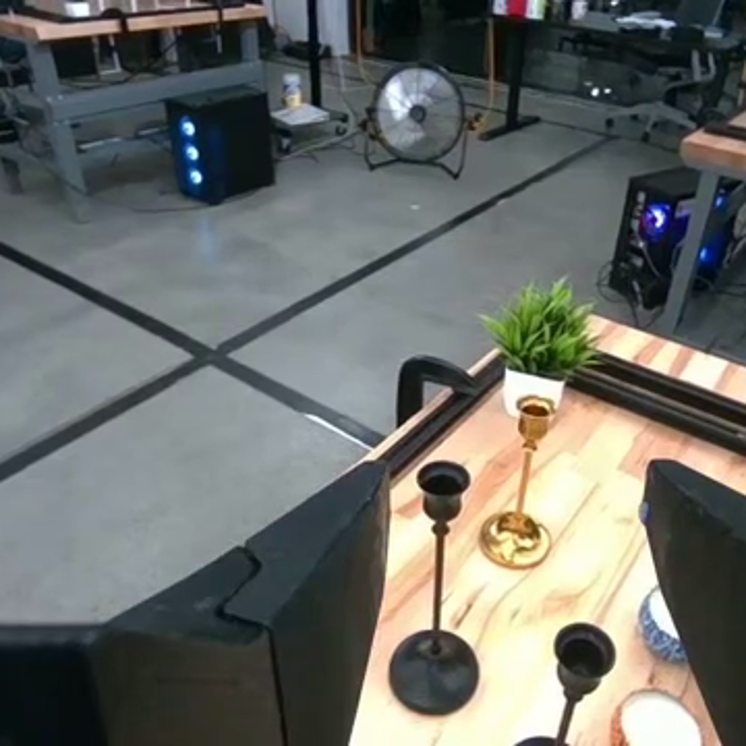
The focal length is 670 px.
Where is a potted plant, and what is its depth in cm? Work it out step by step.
Location: (541, 324)
Edge pixels: (502, 355), (586, 333)
Size in pixels = √((586 − 502)² + (355 − 333)²) = 87 px
Actual size ≈ 9.9 cm
Depth = focal length × actual size / size in pixels = 670 × 9.9 / 87 = 76.2 cm
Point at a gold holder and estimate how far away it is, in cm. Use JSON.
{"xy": [512, 535], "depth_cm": 65.7}
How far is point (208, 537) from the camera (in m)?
1.768
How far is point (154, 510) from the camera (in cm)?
184.2
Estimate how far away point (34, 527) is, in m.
1.755
